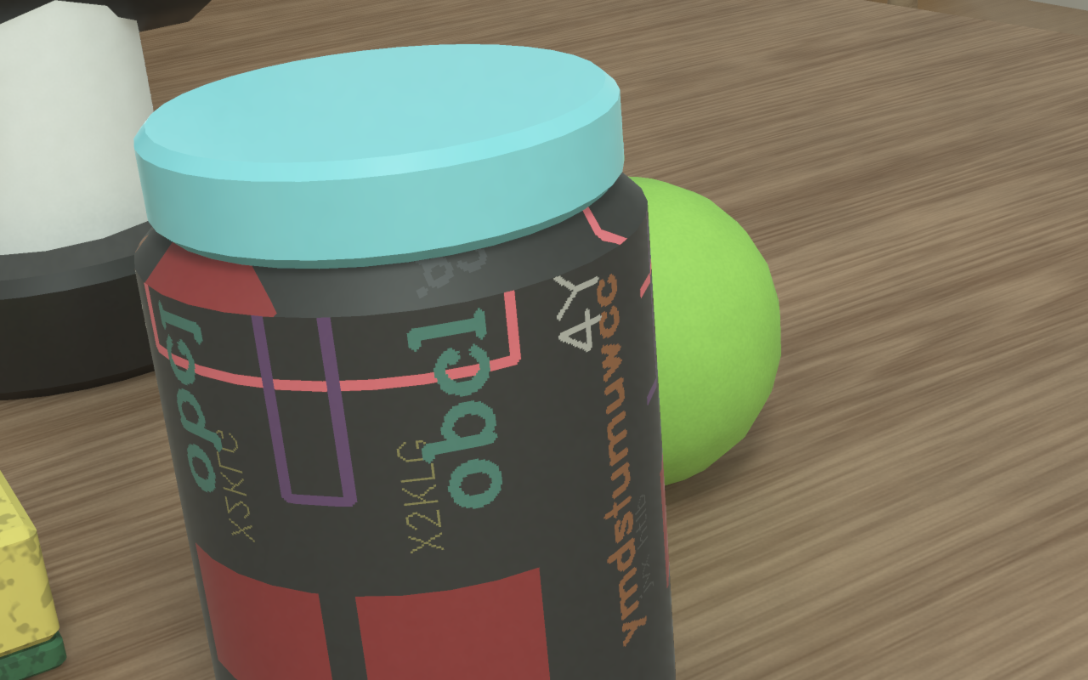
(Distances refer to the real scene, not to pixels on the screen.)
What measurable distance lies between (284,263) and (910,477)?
186mm

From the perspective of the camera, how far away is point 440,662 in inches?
8.95

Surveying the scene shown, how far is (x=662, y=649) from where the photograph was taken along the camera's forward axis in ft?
0.843

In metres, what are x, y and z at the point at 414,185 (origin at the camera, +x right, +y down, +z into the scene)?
(-0.017, -0.020, 0.203)

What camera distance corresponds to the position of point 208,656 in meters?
0.304

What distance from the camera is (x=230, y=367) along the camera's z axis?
215mm

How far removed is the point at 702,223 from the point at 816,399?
0.264ft

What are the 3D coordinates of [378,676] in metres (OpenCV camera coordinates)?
(-0.024, 0.050, 0.229)

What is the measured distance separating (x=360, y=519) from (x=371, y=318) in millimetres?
31

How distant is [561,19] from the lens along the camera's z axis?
0.862 meters

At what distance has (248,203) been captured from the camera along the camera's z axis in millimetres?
206

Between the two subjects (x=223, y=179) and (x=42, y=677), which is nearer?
(x=223, y=179)

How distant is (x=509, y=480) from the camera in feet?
0.721

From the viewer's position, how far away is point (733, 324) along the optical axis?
321 millimetres

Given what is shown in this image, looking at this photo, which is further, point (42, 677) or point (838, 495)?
point (838, 495)

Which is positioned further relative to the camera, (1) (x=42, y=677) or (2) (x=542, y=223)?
(1) (x=42, y=677)

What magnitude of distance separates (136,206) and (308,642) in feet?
0.826
